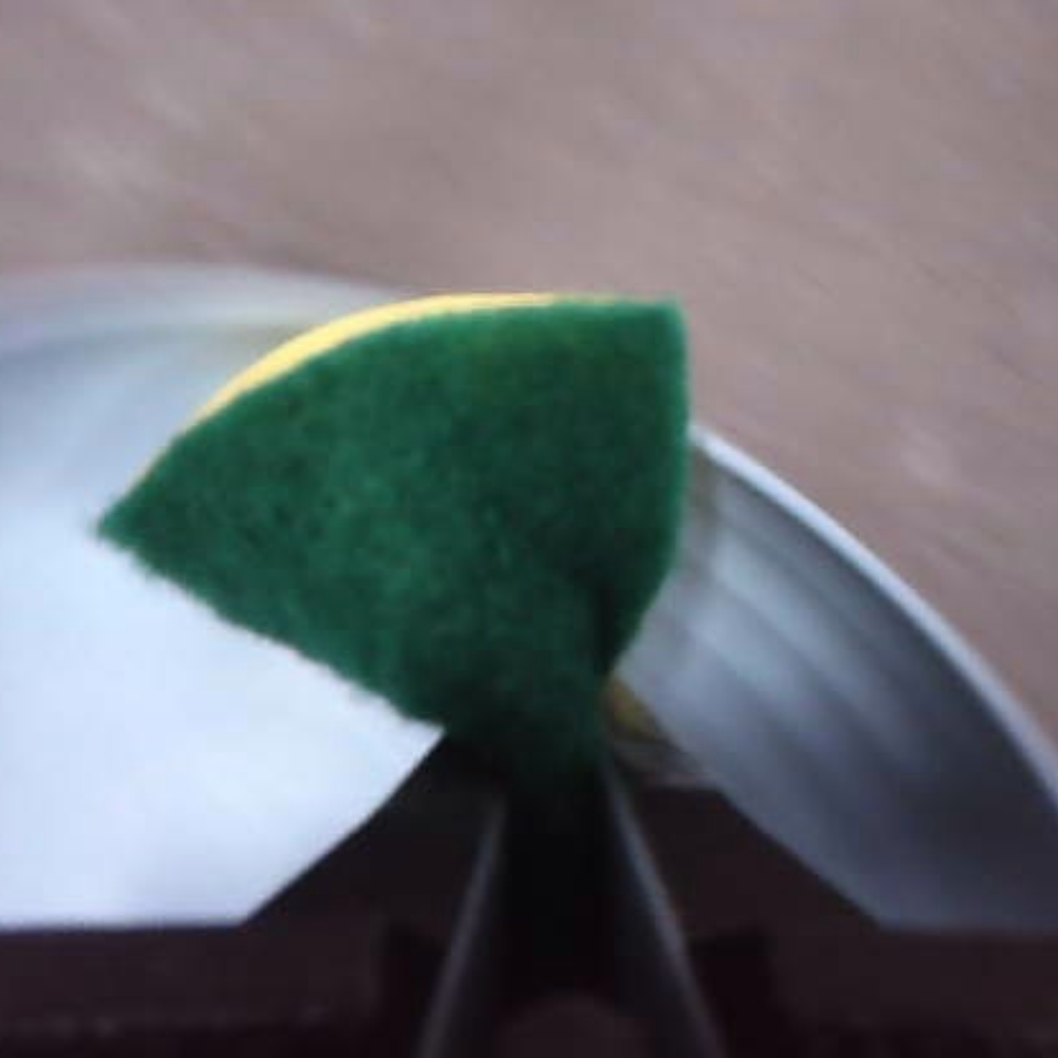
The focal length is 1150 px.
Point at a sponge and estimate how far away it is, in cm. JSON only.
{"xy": [427, 498], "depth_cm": 10.5}
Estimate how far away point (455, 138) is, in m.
0.451
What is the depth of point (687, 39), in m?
0.493
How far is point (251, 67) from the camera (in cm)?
46.1
